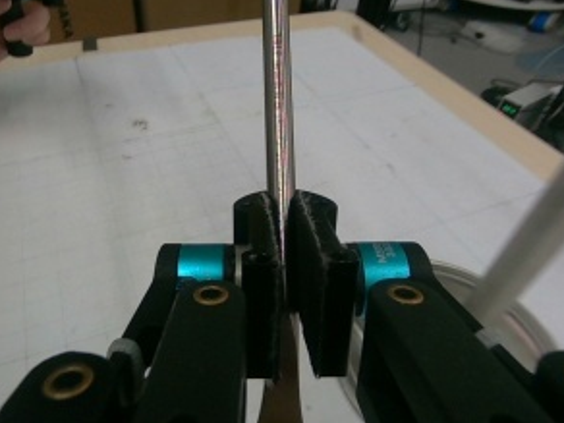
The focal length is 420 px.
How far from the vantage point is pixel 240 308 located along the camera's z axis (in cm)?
6.6

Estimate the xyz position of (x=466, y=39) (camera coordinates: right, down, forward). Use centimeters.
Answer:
(103.0, -96.9, 247.6)

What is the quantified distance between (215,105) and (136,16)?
5.135 feet

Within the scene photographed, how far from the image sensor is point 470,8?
9.075 feet

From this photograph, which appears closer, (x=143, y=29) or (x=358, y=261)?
(x=358, y=261)

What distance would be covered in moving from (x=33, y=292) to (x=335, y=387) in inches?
8.17

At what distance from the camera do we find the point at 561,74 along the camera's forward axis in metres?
2.227

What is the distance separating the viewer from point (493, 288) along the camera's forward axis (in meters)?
0.224

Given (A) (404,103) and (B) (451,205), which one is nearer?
(B) (451,205)

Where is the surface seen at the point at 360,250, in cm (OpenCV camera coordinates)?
(1.5, 0.8, 8.6)

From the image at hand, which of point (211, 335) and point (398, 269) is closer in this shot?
point (211, 335)

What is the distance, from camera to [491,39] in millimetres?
2472

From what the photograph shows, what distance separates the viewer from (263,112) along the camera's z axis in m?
0.459

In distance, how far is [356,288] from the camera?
8.0 cm

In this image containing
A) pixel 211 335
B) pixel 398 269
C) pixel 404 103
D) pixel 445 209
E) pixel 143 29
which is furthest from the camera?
pixel 143 29

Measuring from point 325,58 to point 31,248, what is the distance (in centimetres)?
43.3

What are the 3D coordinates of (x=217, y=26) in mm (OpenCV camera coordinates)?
(-101, -289, 645)

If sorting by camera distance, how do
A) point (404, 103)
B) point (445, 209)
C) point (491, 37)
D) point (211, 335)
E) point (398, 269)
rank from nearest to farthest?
point (211, 335) < point (398, 269) < point (445, 209) < point (404, 103) < point (491, 37)

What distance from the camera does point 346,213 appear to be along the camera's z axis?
14.18 inches

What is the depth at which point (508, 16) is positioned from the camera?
107.08 inches

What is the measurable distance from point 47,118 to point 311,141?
0.904ft

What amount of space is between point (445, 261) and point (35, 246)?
31.1cm

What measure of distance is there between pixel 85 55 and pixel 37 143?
0.739 ft
